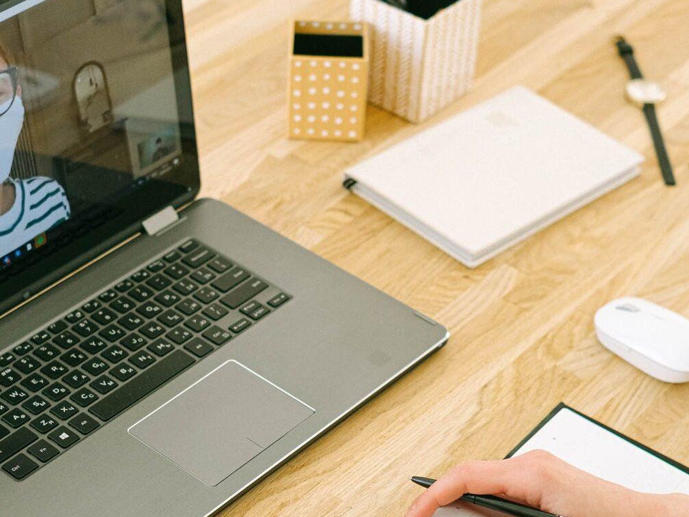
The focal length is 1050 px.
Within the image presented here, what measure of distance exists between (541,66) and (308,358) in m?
0.67

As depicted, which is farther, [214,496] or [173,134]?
[173,134]

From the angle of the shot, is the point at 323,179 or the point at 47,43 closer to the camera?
the point at 47,43

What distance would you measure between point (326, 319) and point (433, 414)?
0.47 feet

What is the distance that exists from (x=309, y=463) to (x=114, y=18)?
1.48 ft

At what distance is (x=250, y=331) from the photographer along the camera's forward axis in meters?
1.03

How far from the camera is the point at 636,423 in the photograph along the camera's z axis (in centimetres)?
101

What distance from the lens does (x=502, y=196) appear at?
48.4 inches

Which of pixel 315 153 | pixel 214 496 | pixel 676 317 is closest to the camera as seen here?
pixel 214 496

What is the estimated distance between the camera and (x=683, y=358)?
1.04m

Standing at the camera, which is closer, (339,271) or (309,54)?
(339,271)

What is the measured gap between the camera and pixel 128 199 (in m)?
1.08

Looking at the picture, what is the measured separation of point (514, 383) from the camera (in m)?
1.03

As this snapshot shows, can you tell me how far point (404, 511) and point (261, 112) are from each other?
0.63 m

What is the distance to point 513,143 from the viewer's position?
51.4 inches

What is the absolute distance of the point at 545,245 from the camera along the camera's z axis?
1.21 metres

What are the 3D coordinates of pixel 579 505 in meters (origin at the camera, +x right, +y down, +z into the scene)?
(0.19, 0.20, 0.86)

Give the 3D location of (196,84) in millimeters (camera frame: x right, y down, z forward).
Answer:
(-200, -235, 1409)

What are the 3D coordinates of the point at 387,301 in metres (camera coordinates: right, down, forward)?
(0.04, 0.04, 1.08)

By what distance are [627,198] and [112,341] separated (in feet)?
2.11

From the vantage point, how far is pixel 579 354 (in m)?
1.08

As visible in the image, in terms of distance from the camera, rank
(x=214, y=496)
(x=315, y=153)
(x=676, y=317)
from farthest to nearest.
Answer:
(x=315, y=153), (x=676, y=317), (x=214, y=496)

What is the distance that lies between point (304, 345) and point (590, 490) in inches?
11.7
